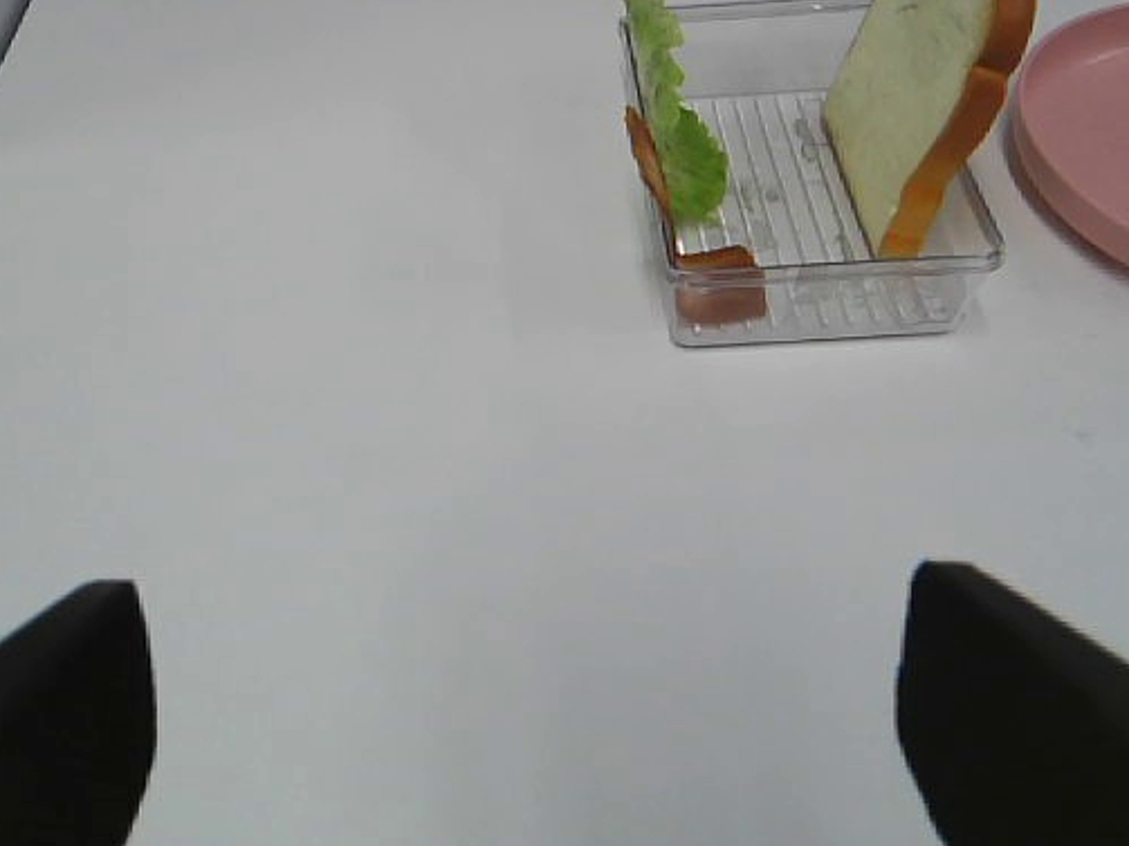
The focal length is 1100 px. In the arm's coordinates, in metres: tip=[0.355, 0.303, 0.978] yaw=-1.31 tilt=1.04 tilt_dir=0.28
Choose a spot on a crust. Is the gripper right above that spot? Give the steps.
Crust: at (984, 93)
Going straight down, the gripper lands: below the image
Gap right in the image ≈ 0.182 m
Gap up in the image ≈ 0.300 m
Image right, in the arm's axes = (cos(yaw), sin(yaw)) = (cos(-1.31), sin(-1.31)) = (0.258, -0.966)
Image up, in the arm's axes = (-sin(yaw), cos(yaw)) = (0.966, 0.258)
Move = gap right * image right + gap up * image up = 0.182 * (0.258, -0.966) + 0.300 * (0.966, 0.258) = (0.337, -0.098) m
Target = tip + move = (0.355, 0.303) + (0.337, -0.098) = (0.692, 0.205) m
Distance to move = sqrt(0.337^2 + (-0.098)^2) = 0.351 m
Lined up (within 0.02 m)? 0.351 >= 0.02, so no
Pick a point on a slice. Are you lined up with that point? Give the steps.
Slice: at (919, 90)
Going straight down, the gripper lands: below the image
Gap right in the image ≈ 0.167 m
Gap up in the image ≈ 0.326 m
Image right, in the arm's axes = (cos(yaw), sin(yaw)) = (cos(-1.31), sin(-1.31)) = (0.258, -0.966)
Image up, in the arm's axes = (-sin(yaw), cos(yaw)) = (0.966, 0.258)
Move = gap right * image right + gap up * image up = 0.167 * (0.258, -0.966) + 0.326 * (0.966, 0.258) = (0.358, -0.077) m
Target = tip + move = (0.355, 0.303) + (0.358, -0.077) = (0.713, 0.226) m
Distance to move = sqrt(0.358^2 + (-0.077)^2) = 0.366 m
Lined up (within 0.02 m)? 0.366 >= 0.02, so no
